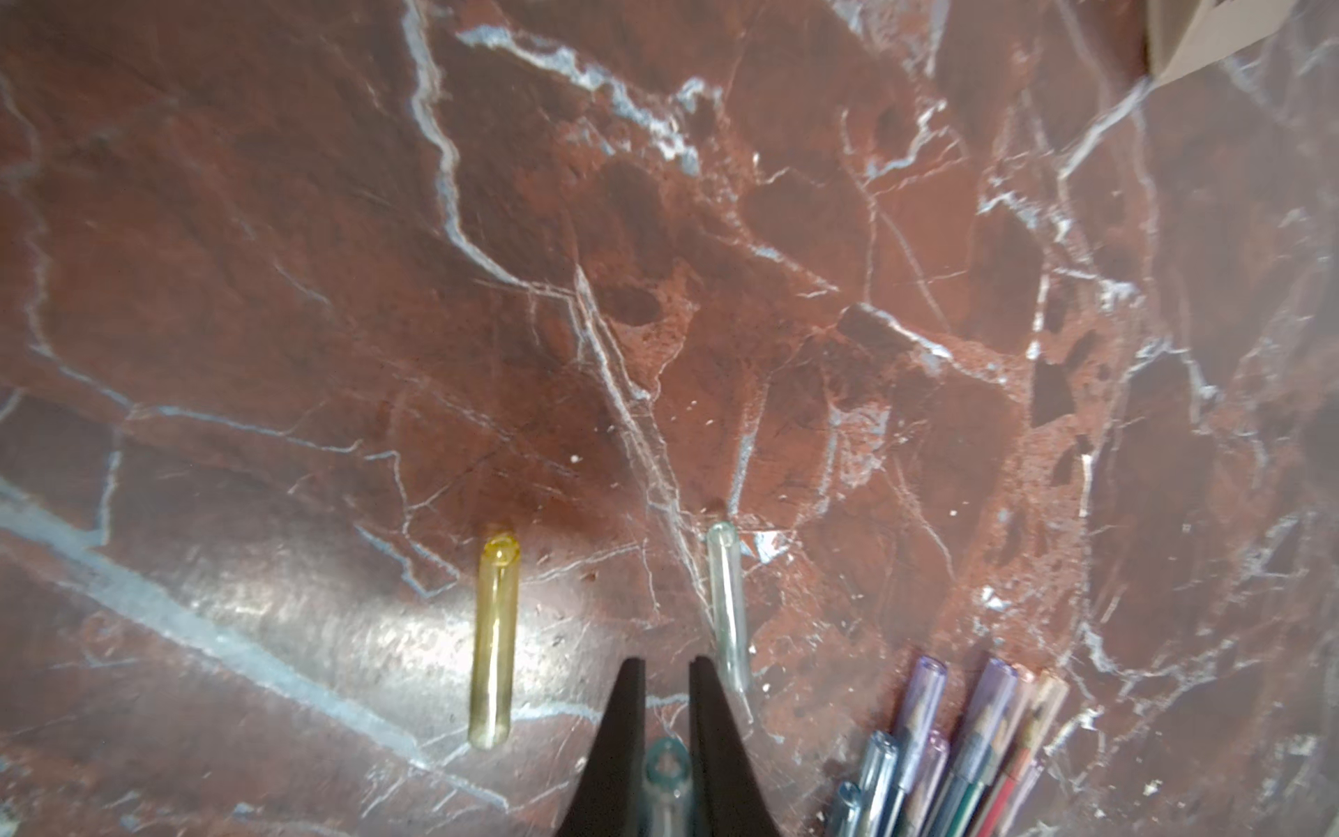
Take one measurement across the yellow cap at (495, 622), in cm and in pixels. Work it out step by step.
Actual size: about 5.6 cm
Edges: (487, 748), (501, 532)
Apparent size = sqrt((501 - 487)^2 + (748 - 532)^2) = 216 px
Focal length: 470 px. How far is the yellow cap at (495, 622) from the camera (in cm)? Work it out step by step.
Depth = focal length * actual size / apparent size = 470 * 5.6 / 216 = 12.2 cm
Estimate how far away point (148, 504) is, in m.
0.09
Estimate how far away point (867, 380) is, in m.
0.14
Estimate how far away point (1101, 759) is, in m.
0.24
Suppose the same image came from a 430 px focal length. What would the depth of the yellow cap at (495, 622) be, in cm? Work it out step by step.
Depth = focal length * actual size / apparent size = 430 * 5.6 / 216 = 11.1 cm
